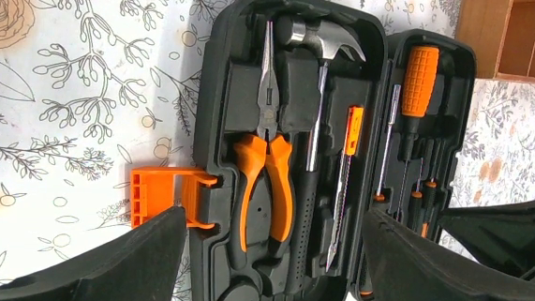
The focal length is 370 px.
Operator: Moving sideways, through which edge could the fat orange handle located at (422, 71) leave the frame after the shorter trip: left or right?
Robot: right
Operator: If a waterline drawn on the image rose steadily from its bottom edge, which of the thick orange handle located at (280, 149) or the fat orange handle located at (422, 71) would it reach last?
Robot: the fat orange handle
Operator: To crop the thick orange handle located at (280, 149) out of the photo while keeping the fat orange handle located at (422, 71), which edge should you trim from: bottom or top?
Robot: bottom
